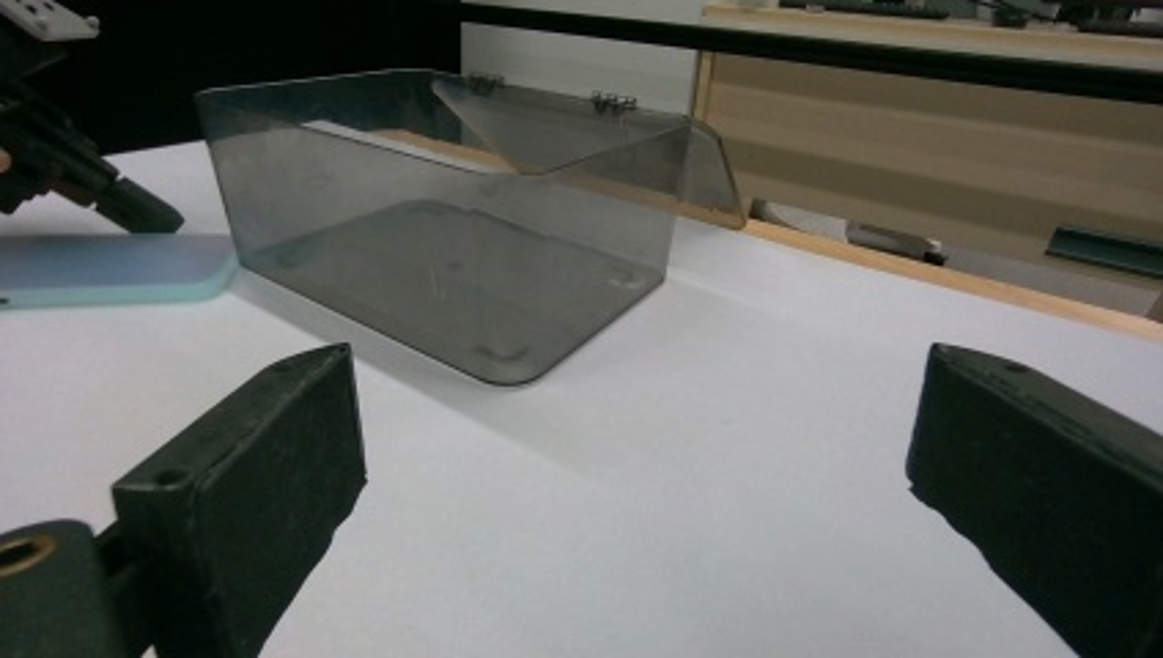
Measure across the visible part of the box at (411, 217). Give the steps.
Physical size ≈ 25.2 cm
Endpoints: (223, 190), (668, 256)
Apparent size = √((668 - 223)² + (256 - 190)²) = 450 px
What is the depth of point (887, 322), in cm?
34.7
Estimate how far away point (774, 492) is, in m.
0.226
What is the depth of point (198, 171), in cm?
51.0
